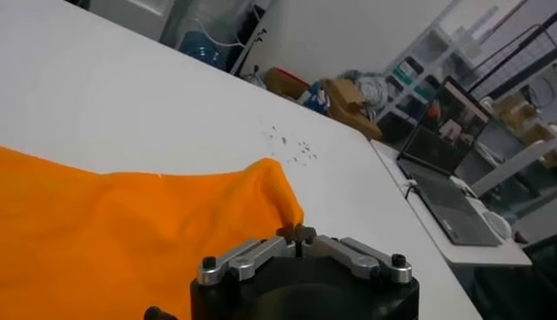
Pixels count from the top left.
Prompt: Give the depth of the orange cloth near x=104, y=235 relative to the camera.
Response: The camera is 9.6 in from the orange cloth near x=104, y=235.

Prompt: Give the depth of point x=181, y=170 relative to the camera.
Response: The camera is 12.5 in from point x=181, y=170.

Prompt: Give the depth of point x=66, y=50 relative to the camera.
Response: The camera is 13.0 in from point x=66, y=50.

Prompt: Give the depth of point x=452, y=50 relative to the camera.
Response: The camera is 84.9 in from point x=452, y=50.

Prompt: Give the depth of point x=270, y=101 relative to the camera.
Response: The camera is 22.4 in from point x=270, y=101.

